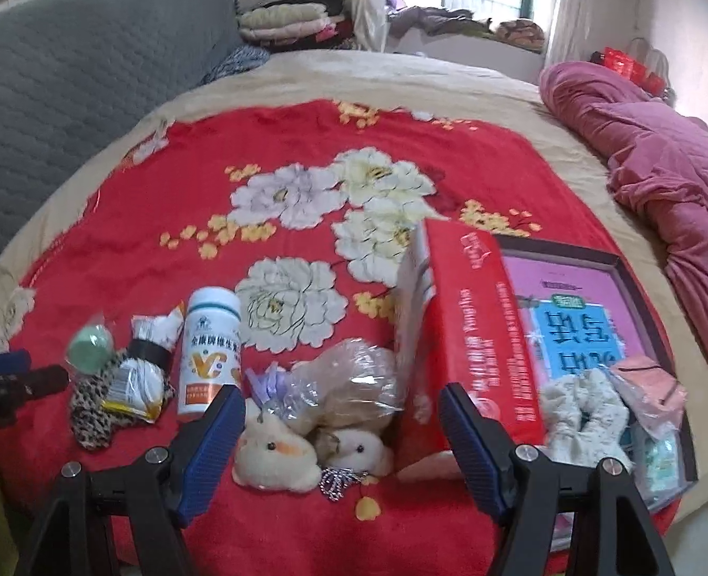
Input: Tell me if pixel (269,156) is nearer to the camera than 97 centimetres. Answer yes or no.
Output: yes
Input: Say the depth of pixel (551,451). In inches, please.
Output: It's about 6.6 inches away.
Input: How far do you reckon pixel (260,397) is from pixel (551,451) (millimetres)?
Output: About 209 millimetres.
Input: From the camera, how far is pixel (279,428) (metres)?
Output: Close to 0.184 metres.
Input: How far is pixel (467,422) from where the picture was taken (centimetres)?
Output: Pixel (467,422) sits about 9.1 centimetres away.
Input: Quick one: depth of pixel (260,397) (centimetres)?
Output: It's about 21.5 centimetres away.
